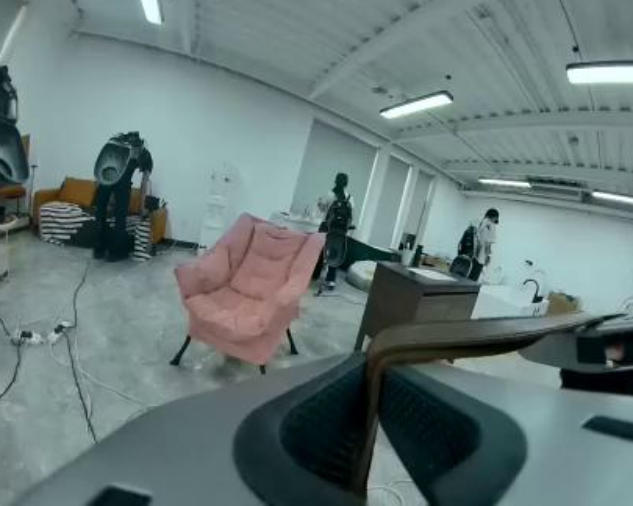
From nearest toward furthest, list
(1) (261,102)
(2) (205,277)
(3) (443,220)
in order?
(2) (205,277) → (1) (261,102) → (3) (443,220)

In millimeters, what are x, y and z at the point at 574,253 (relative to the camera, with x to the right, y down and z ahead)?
(4943, 90, 2910)

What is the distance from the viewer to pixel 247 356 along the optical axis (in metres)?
1.119

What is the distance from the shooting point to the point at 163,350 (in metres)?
1.321

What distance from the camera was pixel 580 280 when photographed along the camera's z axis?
2.777m

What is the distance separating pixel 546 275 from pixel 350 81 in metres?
5.239

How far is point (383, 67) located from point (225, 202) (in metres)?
2.655

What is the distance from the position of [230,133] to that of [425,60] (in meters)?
2.746

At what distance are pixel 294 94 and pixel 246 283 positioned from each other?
3192 millimetres

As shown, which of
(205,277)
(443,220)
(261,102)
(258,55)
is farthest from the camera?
(443,220)

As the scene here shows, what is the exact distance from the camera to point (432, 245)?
5132mm

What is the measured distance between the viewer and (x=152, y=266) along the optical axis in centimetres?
244.7

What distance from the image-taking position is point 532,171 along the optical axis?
2.945 metres

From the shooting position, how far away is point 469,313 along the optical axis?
1.521m

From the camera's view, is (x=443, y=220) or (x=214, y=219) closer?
(x=214, y=219)

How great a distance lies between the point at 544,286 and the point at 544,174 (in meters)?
2.394

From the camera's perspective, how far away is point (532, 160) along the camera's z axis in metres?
2.836

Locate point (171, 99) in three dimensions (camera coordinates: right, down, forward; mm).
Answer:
(-2088, -2043, 2730)

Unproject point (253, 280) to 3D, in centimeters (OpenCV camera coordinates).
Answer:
(-39.4, 17.2, 149.4)

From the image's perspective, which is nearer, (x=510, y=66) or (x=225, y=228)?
(x=510, y=66)

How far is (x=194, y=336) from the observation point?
3.914 feet

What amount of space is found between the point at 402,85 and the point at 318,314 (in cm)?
296.8

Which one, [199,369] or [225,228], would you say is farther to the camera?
[225,228]
